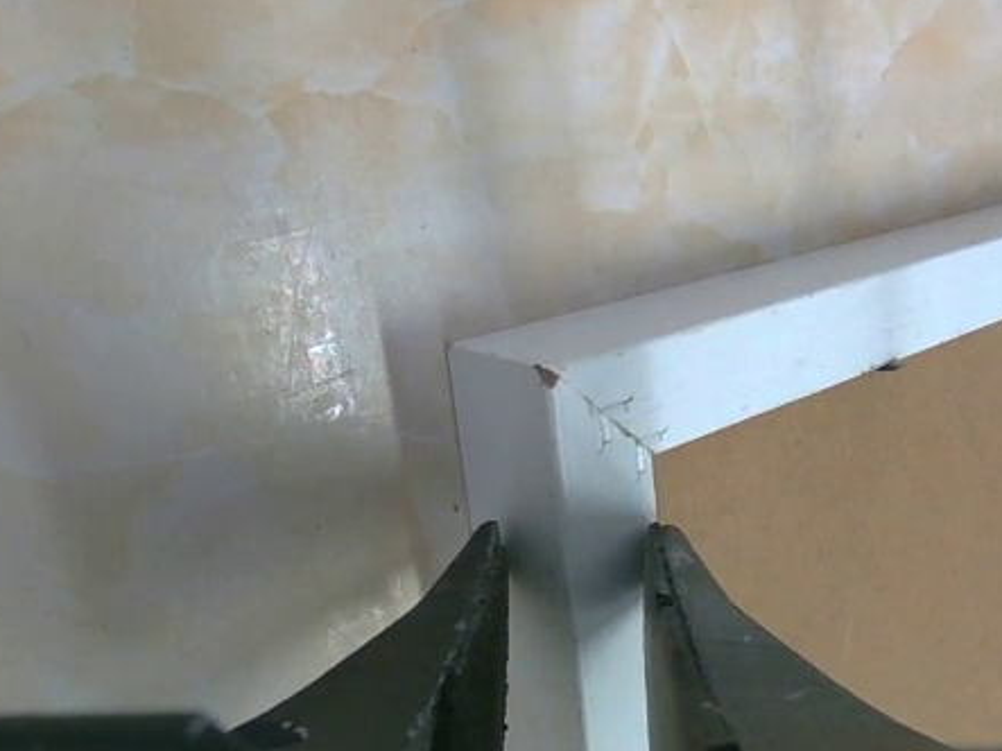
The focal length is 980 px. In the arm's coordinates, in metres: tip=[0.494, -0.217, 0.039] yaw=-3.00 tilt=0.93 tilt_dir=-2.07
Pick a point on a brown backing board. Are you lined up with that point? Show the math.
Brown backing board: at (973, 521)
Spot straight below the gripper: (579, 552)
Error right in the image ≈ 0.118 m
Error up in the image ≈ -0.016 m (measured parallel to the ground, though from here the point appears above the landing spot)
Image right, in the arm's axes = (cos(yaw), sin(yaw)) = (cos(-3.00), sin(-3.00)) = (-0.990, -0.141)
Image up, in the arm's axes = (-sin(yaw), cos(yaw)) = (0.141, -0.990)
Move = error right * image right + error up * image up = 0.118 * (-0.990, -0.141) + (-0.016) * (0.141, -0.990) = (-0.119, -0.001) m
Target = tip + move = (0.494, -0.217) + (-0.119, -0.001) = (0.375, -0.218) m
Distance to move = sqrt((-0.119)^2 + (-0.001)^2) = 0.119 m
Lined up (within 0.02 m)? 0.119 >= 0.02, so no
